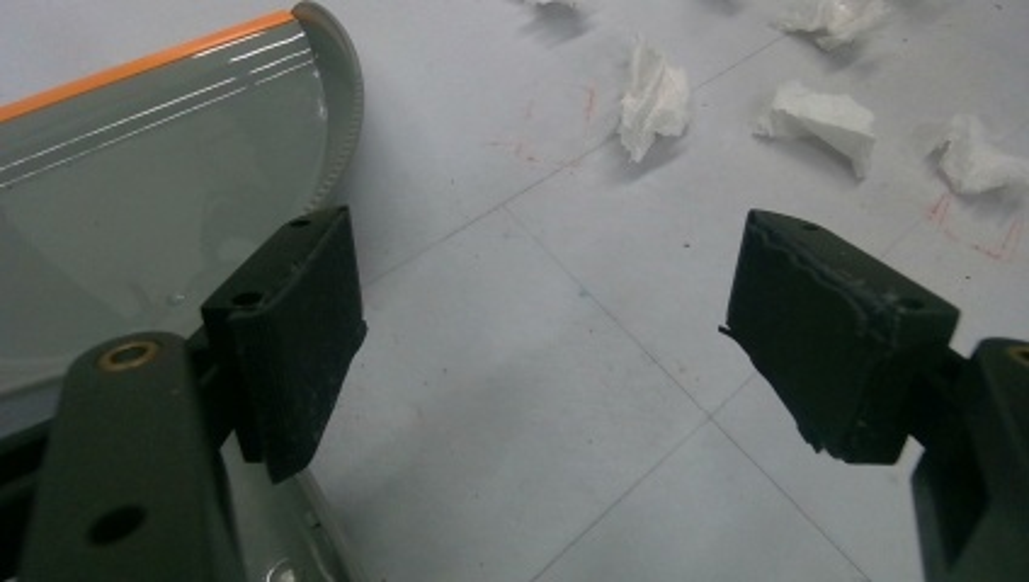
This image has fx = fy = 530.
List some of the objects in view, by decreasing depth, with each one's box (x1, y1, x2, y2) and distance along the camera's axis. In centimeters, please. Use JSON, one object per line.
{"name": "crumpled white tissue", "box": [619, 39, 689, 162], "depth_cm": 19.4}
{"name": "crumpled white tissue", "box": [934, 114, 1029, 196], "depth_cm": 18.7}
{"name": "crumpled white tissue", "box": [755, 80, 876, 177], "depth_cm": 18.7}
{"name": "gray plastic dustpan", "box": [0, 2, 364, 395], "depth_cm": 17.7}

